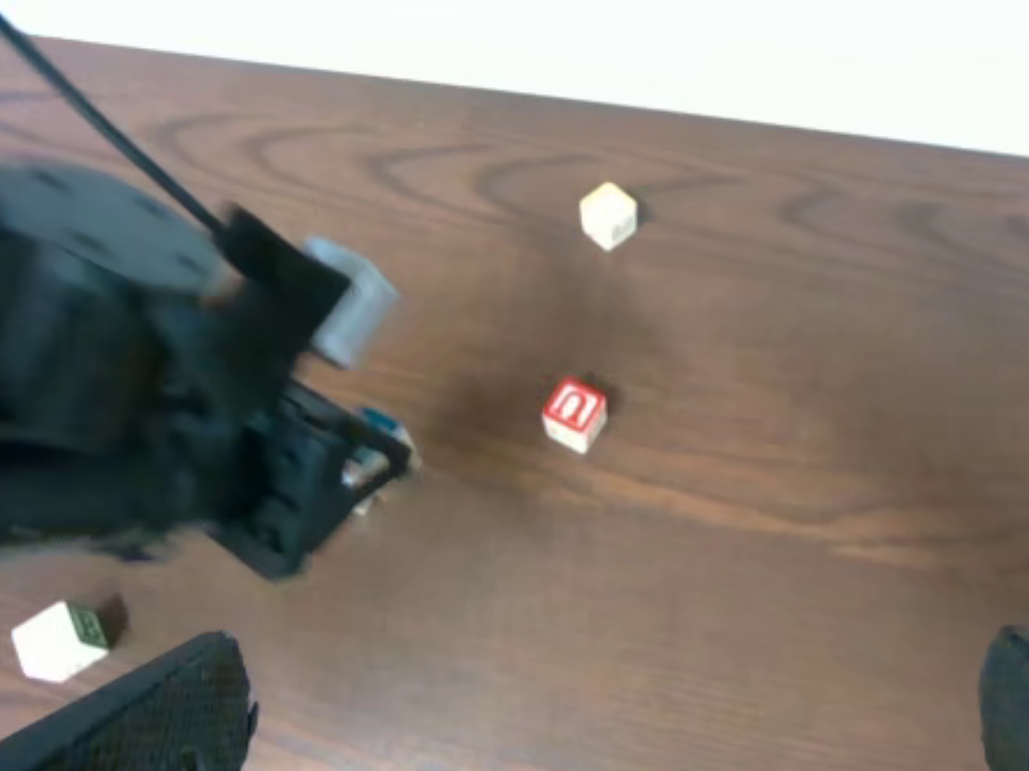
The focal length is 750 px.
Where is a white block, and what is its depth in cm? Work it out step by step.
Location: (61, 644)
Endpoints: (44, 613), (74, 673)
Size in pixels = √((74 − 44)² + (673 − 613)²) = 67 px
Physical size ≈ 3.8 cm
Depth = focal length × physical size ÷ size in pixels = 750 × 3.8 ÷ 67 = 42.5 cm
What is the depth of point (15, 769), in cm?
6.5
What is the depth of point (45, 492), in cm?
22.0
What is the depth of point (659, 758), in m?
0.407
